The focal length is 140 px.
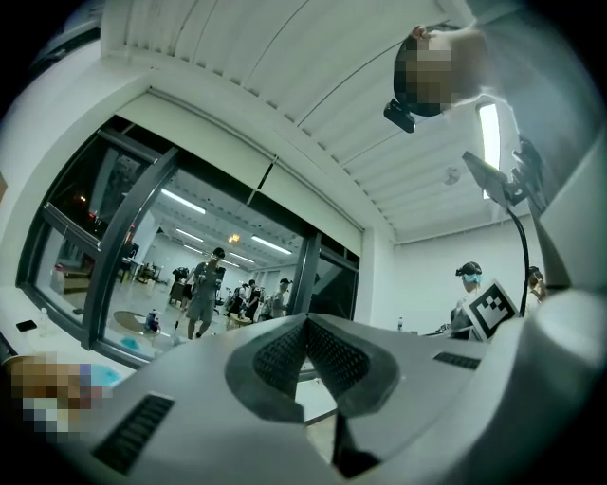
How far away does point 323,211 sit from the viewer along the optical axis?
1.745m

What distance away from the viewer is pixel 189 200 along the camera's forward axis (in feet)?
9.056

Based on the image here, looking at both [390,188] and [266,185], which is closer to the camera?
[266,185]

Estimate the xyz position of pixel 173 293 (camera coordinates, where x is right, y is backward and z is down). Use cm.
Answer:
(-416.5, -350.5, 159.8)

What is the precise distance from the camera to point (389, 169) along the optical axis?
4.930 ft

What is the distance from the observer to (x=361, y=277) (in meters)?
1.973

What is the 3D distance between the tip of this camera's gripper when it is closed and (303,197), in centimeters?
156.7

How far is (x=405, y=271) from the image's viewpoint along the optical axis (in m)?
2.324

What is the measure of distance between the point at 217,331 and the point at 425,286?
4678 mm

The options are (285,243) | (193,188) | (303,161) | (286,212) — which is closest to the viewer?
(303,161)

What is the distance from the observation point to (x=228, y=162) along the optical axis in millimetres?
1078

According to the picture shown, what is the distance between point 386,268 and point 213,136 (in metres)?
2.884

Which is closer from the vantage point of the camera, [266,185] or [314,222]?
[266,185]

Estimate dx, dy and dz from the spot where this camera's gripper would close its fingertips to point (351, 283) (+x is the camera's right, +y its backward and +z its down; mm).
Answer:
(689, -1874, 535)

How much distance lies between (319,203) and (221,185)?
111.7cm

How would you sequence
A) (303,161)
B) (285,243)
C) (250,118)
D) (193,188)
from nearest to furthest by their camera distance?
(250,118) < (303,161) < (193,188) < (285,243)

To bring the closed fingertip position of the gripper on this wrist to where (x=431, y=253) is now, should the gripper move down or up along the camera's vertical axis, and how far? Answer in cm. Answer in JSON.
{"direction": "down", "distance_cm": 12.8}

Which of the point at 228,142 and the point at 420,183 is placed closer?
the point at 228,142

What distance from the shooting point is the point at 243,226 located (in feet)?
11.481

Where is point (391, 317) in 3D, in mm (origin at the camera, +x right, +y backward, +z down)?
(1479, -2037, 1260)

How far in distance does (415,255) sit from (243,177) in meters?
2.986

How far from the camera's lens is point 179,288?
368.1cm

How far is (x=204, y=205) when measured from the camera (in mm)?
2956

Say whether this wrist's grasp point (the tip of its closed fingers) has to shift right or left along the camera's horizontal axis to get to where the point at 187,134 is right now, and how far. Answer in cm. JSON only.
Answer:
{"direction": "left", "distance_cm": 101.4}

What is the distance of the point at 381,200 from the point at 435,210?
0.963 metres

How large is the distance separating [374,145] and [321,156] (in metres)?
0.610

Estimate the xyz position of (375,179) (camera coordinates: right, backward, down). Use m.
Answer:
(0.961, -1.713, -0.860)
